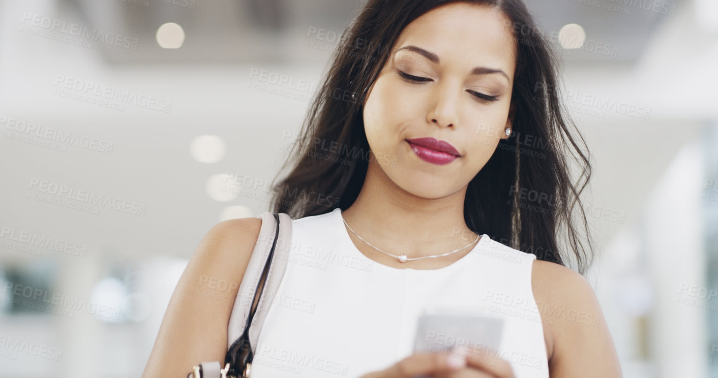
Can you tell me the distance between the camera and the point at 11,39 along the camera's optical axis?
7428 millimetres

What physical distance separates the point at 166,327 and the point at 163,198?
29.9 feet

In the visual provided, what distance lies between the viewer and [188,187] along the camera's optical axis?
10221 mm

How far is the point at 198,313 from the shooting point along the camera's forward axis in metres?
1.55

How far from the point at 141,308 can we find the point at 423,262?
12093 mm

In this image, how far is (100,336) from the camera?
13.3 metres

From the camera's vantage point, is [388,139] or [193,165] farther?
[193,165]

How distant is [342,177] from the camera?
6.47ft

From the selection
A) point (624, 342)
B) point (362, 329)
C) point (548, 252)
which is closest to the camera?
point (362, 329)

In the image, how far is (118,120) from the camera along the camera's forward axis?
8.43 metres

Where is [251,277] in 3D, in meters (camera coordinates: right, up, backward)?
(-0.22, -0.18, -1.61)

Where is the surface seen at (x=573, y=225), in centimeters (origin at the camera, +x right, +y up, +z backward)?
(57, -10, -211)

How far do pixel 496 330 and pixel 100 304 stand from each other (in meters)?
12.7

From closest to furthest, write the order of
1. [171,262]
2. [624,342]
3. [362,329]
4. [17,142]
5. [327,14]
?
1. [362,329]
2. [327,14]
3. [17,142]
4. [171,262]
5. [624,342]

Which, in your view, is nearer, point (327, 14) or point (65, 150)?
point (327, 14)

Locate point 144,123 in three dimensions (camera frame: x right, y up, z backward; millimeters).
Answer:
(-2353, 723, -8539)

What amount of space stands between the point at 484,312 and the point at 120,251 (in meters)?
11.4

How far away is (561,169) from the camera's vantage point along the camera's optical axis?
2.02m

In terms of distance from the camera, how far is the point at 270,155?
925cm

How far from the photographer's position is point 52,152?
9155mm

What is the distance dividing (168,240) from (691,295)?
7423mm

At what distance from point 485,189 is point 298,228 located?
55cm
